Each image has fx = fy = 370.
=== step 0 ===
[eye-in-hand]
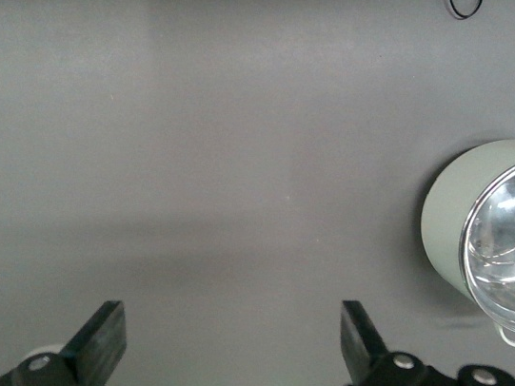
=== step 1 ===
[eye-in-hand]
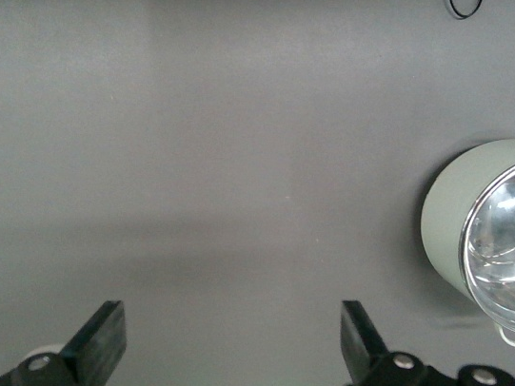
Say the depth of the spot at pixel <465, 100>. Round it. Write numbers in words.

fifty-five centimetres

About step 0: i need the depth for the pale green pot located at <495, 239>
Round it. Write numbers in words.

fifty-six centimetres

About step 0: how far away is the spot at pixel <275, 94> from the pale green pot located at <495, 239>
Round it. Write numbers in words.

forty centimetres

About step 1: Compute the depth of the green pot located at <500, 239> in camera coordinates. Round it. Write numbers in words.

fifty-six centimetres

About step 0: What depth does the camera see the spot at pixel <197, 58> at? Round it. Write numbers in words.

fifty-three centimetres

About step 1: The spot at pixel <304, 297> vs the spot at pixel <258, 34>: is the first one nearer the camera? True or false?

false

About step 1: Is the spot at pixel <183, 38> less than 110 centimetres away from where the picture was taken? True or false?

true

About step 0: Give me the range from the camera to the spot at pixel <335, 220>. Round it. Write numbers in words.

fifty-nine centimetres

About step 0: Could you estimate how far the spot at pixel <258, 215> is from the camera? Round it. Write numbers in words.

fifty-nine centimetres

